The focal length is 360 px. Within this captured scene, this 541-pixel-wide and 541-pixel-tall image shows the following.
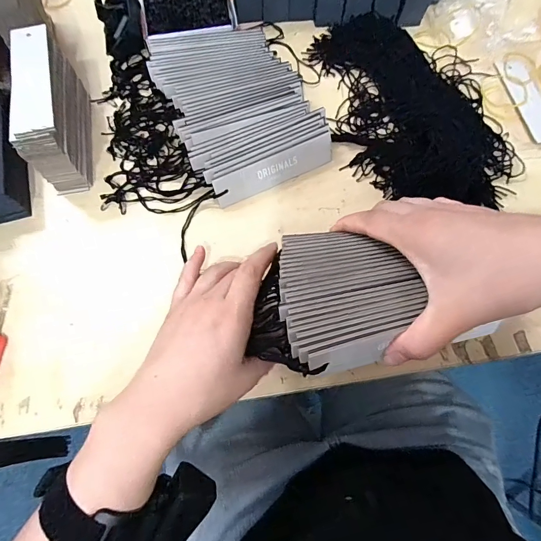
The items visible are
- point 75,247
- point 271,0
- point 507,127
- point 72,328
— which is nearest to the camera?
point 72,328

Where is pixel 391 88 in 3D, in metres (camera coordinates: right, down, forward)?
(0.134, -0.202, 0.402)

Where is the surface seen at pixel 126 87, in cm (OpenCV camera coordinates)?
(-16.4, -20.9, 41.2)

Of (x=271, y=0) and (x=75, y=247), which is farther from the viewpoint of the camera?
(x=271, y=0)

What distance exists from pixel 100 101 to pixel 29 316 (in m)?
0.248

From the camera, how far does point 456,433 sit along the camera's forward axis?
0.409 m

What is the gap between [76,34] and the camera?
448mm

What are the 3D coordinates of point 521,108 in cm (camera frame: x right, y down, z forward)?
(28.1, -18.1, 40.4)

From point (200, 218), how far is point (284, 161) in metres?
0.100

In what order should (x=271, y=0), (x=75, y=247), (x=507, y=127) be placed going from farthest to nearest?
(x=271, y=0), (x=507, y=127), (x=75, y=247)

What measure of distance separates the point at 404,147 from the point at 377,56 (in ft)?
0.440

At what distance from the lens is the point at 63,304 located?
321 millimetres

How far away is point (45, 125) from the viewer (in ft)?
0.947

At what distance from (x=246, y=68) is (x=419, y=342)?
339 mm

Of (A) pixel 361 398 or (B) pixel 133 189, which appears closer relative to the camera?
(B) pixel 133 189

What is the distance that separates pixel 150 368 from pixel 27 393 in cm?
13.1

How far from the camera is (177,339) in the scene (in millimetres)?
245

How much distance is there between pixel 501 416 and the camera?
0.928 metres

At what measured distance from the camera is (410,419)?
420mm

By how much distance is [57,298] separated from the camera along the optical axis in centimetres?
32.3

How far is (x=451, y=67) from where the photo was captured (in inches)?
16.62

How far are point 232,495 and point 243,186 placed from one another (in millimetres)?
328
